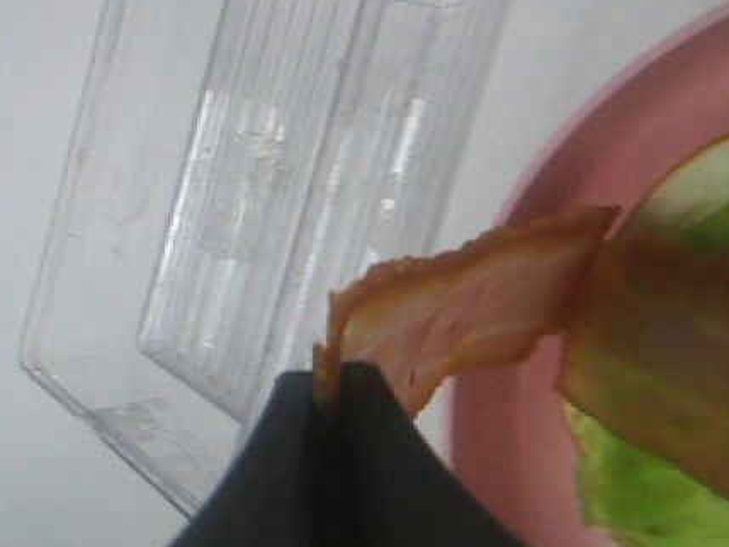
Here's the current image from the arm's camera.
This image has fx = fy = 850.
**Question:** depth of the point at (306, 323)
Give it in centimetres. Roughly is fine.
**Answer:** 30 centimetres

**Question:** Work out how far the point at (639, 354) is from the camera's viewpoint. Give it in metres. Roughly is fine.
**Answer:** 0.19 metres

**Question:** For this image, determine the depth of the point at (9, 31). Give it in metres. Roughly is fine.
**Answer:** 0.46 metres

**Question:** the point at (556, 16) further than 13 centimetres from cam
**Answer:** yes

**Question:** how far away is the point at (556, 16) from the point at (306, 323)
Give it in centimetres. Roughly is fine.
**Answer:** 13 centimetres

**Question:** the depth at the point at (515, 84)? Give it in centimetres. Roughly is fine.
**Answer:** 26 centimetres

